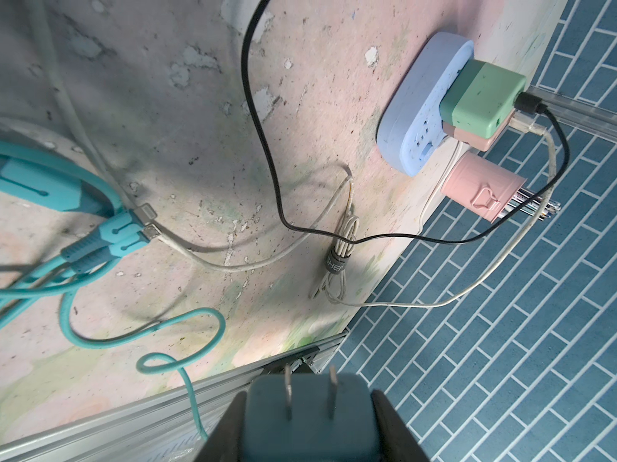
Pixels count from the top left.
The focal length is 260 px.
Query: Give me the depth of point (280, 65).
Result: roughly 13.6cm
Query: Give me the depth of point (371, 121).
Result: roughly 22.4cm
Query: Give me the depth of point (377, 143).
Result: roughly 24.1cm
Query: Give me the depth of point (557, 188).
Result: roughly 58.7cm
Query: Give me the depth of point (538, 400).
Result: roughly 52.6cm
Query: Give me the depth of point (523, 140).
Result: roughly 63.2cm
